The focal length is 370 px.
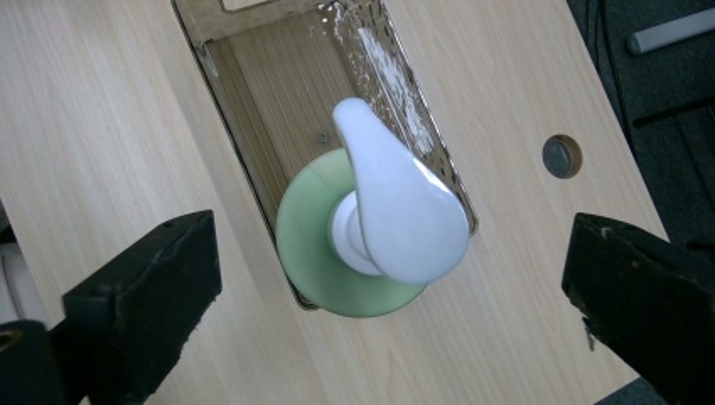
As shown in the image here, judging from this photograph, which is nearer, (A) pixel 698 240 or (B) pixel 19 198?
(B) pixel 19 198

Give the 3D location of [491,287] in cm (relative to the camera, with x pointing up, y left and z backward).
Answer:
(-8.8, -13.8, -37.5)

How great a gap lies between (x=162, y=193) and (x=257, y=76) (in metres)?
0.140

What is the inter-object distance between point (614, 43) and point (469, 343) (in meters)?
1.281

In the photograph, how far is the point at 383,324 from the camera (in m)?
0.353

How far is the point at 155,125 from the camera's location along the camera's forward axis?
1.098ft

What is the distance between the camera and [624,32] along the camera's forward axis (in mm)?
1196

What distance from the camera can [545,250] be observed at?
15.27 inches

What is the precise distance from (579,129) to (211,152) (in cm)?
39.2

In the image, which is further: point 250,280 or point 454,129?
point 454,129

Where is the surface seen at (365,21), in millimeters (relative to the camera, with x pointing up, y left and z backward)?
(172, -8, -347)

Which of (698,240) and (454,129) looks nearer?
(454,129)

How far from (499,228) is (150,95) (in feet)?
1.197

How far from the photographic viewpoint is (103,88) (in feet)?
1.085

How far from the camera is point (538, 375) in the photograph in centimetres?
37.5

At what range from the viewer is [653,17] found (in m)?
1.219

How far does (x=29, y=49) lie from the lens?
32.3 cm
